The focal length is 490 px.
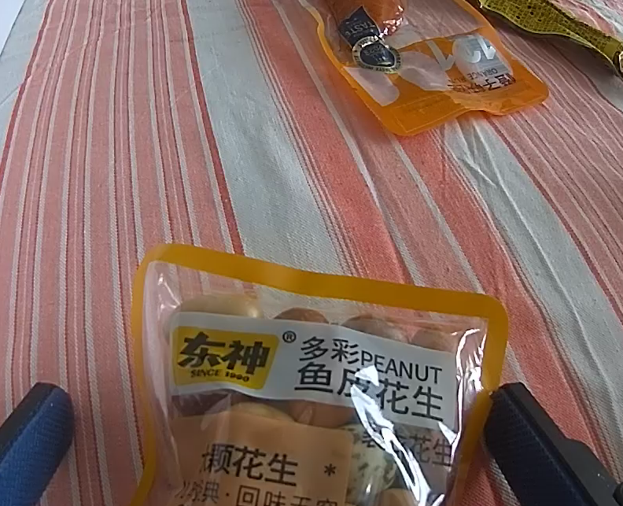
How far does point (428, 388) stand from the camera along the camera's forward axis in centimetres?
9.3

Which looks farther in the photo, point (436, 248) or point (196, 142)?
point (196, 142)

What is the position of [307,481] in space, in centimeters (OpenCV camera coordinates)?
(0.0, 3.8, 7.4)

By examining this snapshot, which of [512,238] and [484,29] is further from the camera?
[484,29]

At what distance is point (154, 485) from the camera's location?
0.10 metres

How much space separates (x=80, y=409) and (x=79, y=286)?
3.7cm

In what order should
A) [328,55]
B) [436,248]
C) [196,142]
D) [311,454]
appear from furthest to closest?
1. [328,55]
2. [196,142]
3. [436,248]
4. [311,454]

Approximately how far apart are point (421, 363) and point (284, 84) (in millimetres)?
129

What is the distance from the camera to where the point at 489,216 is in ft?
0.49

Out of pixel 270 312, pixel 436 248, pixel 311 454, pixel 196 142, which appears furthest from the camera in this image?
pixel 196 142

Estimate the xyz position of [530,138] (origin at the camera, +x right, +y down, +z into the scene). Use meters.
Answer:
(0.088, -0.045, 0.175)

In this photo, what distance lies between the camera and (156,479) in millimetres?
95

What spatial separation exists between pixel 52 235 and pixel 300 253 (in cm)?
7.8

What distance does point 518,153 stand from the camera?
16.9 centimetres

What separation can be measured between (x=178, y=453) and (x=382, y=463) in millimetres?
38

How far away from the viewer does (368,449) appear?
0.265ft

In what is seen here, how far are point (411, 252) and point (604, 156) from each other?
0.353 feet

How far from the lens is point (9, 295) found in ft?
0.40

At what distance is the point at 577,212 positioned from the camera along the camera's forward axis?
0.503 feet

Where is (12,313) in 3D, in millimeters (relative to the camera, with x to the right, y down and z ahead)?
(-86, 18, 120)

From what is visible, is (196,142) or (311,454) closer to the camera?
(311,454)

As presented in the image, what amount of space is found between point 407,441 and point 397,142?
11.1 cm

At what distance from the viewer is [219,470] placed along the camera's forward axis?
75 mm
